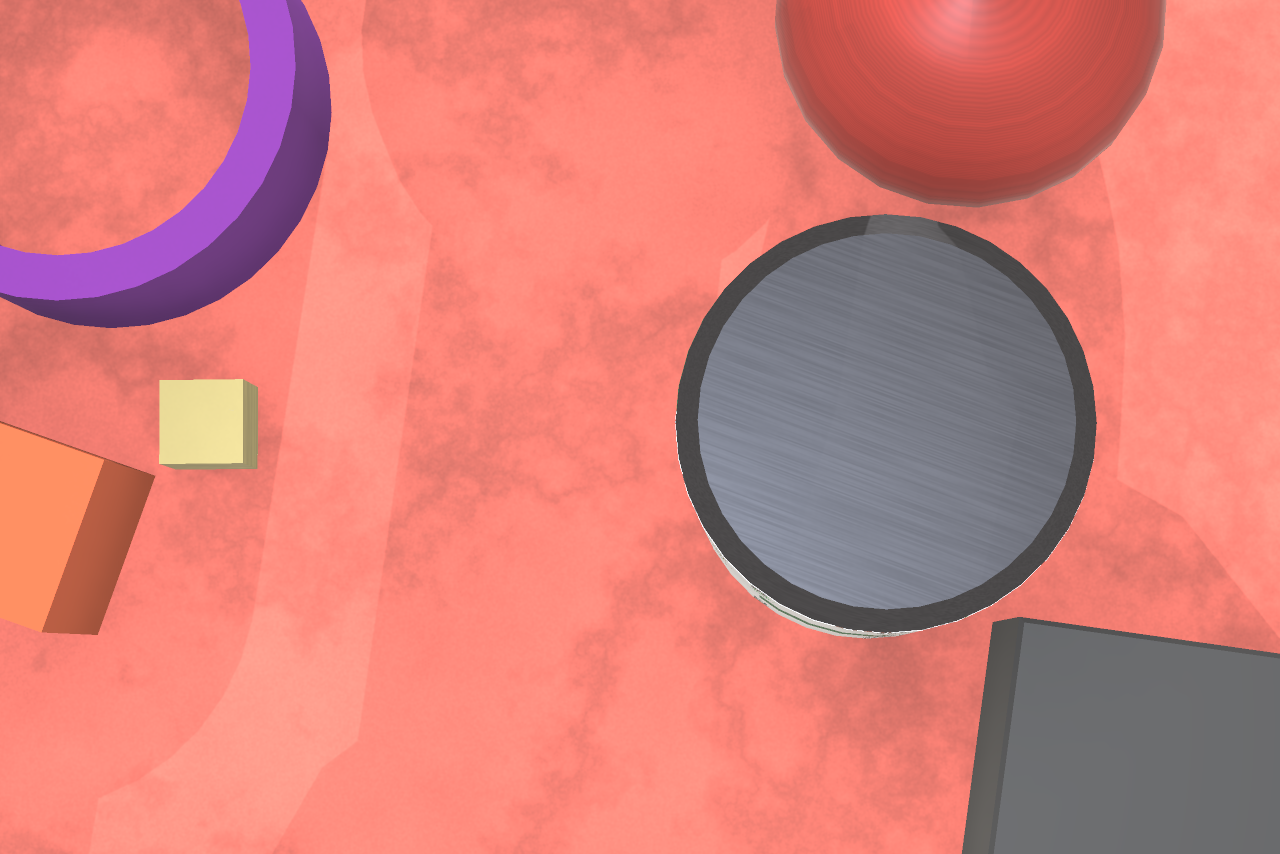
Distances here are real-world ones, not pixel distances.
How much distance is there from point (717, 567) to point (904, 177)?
96mm

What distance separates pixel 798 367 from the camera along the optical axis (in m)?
0.51

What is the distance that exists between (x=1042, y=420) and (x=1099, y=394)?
11.3 centimetres

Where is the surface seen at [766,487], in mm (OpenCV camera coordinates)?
(22, 11, 508)

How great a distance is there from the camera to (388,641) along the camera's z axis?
61.9cm

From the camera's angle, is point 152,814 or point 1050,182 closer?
point 1050,182

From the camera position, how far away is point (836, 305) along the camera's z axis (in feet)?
1.67

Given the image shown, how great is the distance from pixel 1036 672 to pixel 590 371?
0.13 metres

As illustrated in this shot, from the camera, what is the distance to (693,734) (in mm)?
614

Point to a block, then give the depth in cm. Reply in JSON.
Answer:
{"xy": [208, 424], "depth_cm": 60.7}

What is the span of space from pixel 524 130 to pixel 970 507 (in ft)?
0.54

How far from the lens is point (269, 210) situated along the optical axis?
598mm

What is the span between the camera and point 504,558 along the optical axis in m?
0.62

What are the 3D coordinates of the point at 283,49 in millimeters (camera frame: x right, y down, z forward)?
(-71, -76, 581)

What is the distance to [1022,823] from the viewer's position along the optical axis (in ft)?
1.78

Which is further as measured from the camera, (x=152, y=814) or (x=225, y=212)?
(x=152, y=814)

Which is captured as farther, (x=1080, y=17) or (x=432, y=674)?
(x=432, y=674)

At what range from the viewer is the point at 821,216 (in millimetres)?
622
